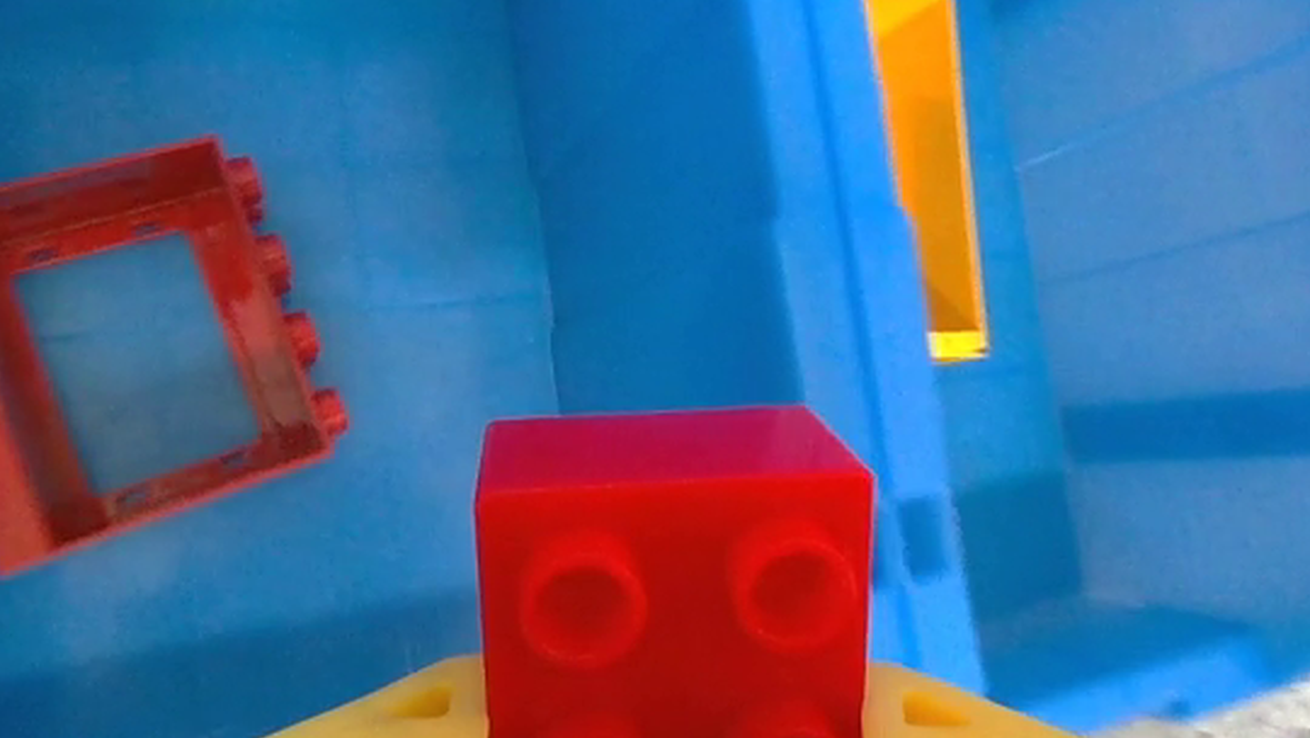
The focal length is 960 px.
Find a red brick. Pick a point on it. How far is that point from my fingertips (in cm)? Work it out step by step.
Where the fingertips would meet: at (675, 721), depth ≈ 9.3 cm
Red brick: at (675, 629), depth ≈ 7.2 cm
Forward = object depth - fingertip depth = 7.2 - 9.3 = -2.1 cm
Right of the fingertips ≈ 0.0 cm
Down from the fingertips ≈ -1.5 cm
Distance = √(forward² + right² + down²) = √((-2.1)² + 0.0² + (-1.5)²) = 2.6 cm
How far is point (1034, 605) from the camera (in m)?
0.275
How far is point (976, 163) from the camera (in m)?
0.285
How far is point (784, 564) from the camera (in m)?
0.072
